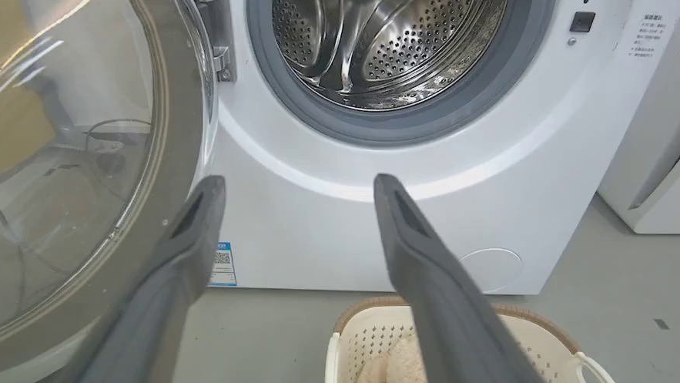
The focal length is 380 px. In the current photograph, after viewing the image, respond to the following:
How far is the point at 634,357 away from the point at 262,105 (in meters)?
0.700

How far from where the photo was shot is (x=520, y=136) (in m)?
0.510

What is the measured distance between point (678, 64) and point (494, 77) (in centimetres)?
51.6

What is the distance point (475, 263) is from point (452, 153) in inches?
8.17

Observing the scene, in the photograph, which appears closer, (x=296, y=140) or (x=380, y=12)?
(x=296, y=140)

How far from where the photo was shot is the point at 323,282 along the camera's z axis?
656 millimetres

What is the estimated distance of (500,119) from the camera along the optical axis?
0.497m

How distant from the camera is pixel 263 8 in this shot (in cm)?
40.3

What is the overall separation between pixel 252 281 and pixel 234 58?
384 millimetres

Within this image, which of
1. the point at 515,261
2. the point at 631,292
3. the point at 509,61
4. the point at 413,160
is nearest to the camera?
the point at 509,61

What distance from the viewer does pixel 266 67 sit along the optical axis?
0.444 metres

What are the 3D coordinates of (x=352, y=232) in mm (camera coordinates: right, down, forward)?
(17, 62, 585)

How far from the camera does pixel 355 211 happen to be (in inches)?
22.01

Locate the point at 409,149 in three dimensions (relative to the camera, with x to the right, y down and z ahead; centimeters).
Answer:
(9.2, -5.8, 51.8)

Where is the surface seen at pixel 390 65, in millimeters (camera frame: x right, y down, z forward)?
(104, -263, 782)

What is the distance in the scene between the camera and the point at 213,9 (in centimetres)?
39.2

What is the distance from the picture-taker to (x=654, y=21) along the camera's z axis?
40.6 centimetres

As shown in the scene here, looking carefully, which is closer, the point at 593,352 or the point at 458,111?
the point at 458,111

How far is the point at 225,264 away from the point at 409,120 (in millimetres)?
376

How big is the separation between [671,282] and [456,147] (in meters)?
0.587

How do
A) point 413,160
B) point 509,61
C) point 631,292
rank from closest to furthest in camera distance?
point 509,61, point 413,160, point 631,292

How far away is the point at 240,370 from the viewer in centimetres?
58.3
